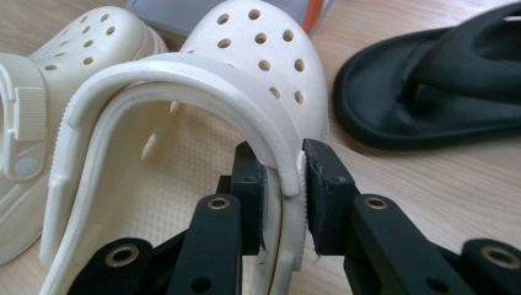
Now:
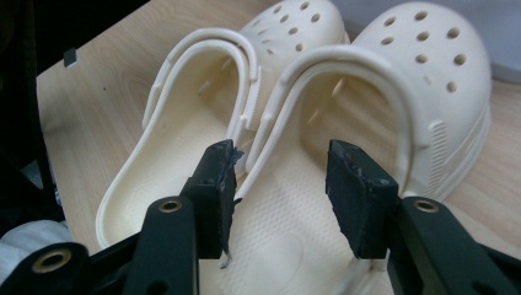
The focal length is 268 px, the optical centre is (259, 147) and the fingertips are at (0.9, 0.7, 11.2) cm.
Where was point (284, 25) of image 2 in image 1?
[83, 36]
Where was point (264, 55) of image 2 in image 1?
[36, 74]
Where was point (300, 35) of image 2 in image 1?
[93, 48]
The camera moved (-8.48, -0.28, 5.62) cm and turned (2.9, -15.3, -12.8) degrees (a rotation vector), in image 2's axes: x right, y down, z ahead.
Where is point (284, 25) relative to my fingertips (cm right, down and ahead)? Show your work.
Match in image 1: (83, 36)
Lens distortion: small
With the camera's turn undone = (83, 36) rotated by (-2.9, 15.3, 12.8) degrees = (196, 39)
Disparity in x = 196 − 284 = -88 px
Pixels from centre = 196 − 259 = -63 px
Depth = (focal length × move right − pixels from centre × move ahead) / disparity = (268 × (-8.48) − (-63) × 5.62) / (-88) = (-2272.64 − (-354.06)) / (-88) = -1918.58 / (-88) = 21.8 cm
Right of the camera = (x − centre x) × depth / focal length = (284 − 259) × 21.8 / 268 = 2.0 cm
Down from the camera = (y − centre y) × depth / focal length = (25 − 147) × 21.8 / 268 = -9.9 cm
Offset = (right, down, depth) − fingertips = (2.0, -9.9, 21.8) − (0.9, 0.7, 11.2) = (1.1, -10.6, 10.6) cm
Would closing now pinch that exact spot? no
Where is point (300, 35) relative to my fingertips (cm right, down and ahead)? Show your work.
Match in image 1: (93, 48)
Lens distortion: small
With the camera's turn undone = (93, 48) rotated by (-2.9, 15.3, 12.8) degrees = (202, 50)
Disparity in x = 202 − 300 = -98 px
Pixels from centre = 202 − 259 = -57 px
Depth = (focal length × move right − pixels from centre × move ahead) / disparity = (268 × (-8.48) − (-57) × 5.62) / (-98) = (-2272.64 − (-320.34)) / (-98) = -1952.3 / (-98) = 19.9 cm
Right of the camera = (x − centre x) × depth / focal length = (300 − 259) × 19.9 / 268 = 3.0 cm
Down from the camera = (y − centre y) × depth / focal length = (35 − 147) × 19.9 / 268 = -8.3 cm
Offset = (right, down, depth) − fingertips = (3.0, -8.3, 19.9) − (0.9, 0.7, 11.2) = (2.1, -9.0, 8.7) cm
Would closing now pinch that exact spot? no
